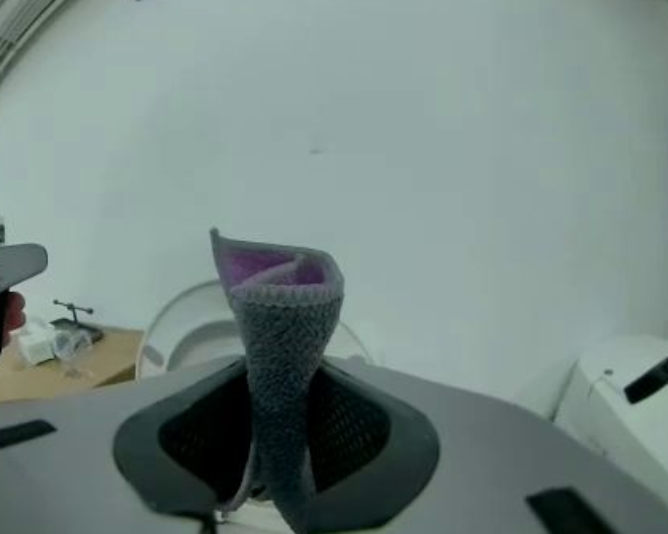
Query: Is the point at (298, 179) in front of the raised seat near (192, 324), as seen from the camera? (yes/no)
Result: no
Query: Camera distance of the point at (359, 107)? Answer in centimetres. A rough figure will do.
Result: roughly 45 cm
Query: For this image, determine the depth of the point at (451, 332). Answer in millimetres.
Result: roughly 495 mm
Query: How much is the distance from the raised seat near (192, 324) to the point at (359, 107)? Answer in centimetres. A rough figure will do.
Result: roughly 52 cm
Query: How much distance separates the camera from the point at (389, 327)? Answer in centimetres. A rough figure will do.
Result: roughly 50 cm
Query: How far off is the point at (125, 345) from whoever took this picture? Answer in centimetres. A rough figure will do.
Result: roughly 44 cm
